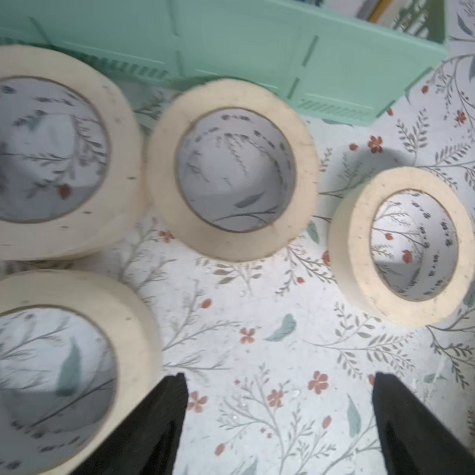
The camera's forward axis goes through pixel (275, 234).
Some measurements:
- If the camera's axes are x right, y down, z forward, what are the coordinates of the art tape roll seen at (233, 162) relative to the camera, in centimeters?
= (-3.4, -5.5, 21.2)
